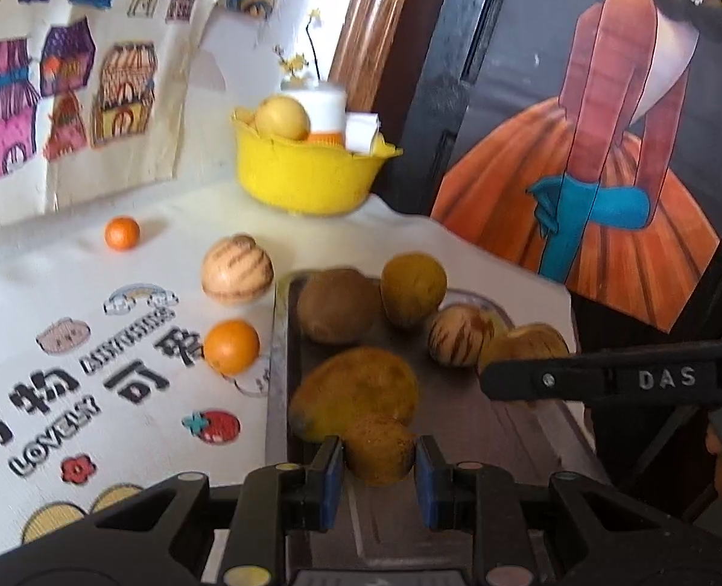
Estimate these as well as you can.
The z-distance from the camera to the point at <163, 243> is 39.0 cm.
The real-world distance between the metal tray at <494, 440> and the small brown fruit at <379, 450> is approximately 15.8 cm.
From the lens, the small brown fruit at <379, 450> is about 13.6 cm away.
